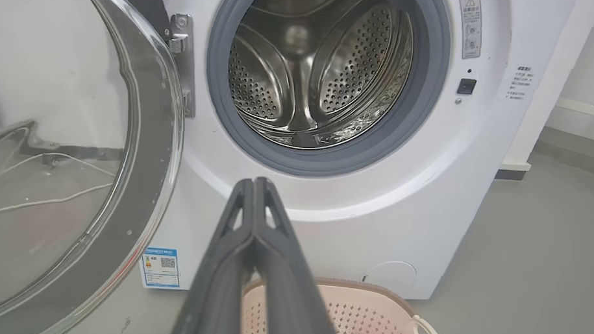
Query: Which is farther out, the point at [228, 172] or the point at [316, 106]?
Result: The point at [316, 106]
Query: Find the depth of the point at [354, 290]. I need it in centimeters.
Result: 57.2 cm
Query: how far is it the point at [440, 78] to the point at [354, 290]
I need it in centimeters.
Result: 37.2 cm
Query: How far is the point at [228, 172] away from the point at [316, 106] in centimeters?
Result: 43.1 cm
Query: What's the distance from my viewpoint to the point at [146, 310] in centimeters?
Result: 61.8 cm
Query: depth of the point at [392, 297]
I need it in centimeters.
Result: 55.8 cm
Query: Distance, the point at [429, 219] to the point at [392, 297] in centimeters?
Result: 15.2 cm
